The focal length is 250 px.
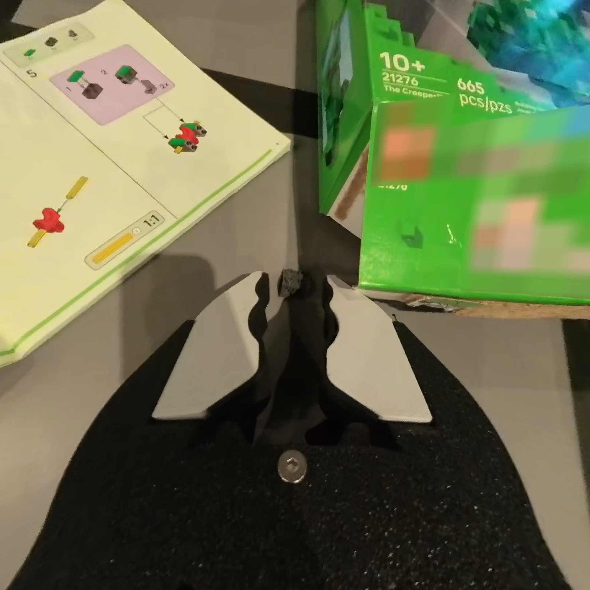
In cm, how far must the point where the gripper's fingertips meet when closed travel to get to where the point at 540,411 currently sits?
18.1

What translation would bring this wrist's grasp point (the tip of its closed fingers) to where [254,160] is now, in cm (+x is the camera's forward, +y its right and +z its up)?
(2.9, -2.8, 8.4)

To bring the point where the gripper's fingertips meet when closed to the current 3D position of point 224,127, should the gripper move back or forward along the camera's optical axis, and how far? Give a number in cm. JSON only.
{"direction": "forward", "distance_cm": 3.2}

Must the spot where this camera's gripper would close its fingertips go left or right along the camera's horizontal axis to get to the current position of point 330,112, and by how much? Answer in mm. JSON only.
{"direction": "right", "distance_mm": 22}

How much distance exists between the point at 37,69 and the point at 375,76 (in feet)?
0.712

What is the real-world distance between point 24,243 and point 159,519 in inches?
6.43

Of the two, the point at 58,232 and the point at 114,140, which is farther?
the point at 114,140

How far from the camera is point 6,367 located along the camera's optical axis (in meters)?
0.117

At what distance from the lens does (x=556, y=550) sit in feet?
0.451

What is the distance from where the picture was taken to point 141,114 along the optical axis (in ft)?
0.546

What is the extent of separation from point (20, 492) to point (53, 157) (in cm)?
17.3

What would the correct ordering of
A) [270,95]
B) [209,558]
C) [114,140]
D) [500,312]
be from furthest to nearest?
[270,95], [114,140], [500,312], [209,558]

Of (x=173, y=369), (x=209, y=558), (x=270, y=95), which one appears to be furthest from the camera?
(x=270, y=95)

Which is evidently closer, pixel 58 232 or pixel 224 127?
pixel 58 232

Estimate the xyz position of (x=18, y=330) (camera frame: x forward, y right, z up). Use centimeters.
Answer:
(12.0, -13.4, -1.7)

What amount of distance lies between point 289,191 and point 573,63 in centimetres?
17.0

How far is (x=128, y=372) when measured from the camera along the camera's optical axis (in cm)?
12.6

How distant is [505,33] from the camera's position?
0.429 feet

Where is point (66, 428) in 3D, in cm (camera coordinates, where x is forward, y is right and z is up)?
(11.5, -10.6, -6.2)

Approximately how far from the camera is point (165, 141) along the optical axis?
0.538 feet

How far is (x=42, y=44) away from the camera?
0.549ft

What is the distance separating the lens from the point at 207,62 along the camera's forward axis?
7.60 inches

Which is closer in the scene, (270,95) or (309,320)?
(309,320)

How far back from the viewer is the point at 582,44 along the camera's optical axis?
144 mm

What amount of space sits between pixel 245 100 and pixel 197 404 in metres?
0.218

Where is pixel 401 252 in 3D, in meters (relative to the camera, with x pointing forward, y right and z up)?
(0.101, 0.043, 0.018)

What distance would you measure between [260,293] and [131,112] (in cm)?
16.1
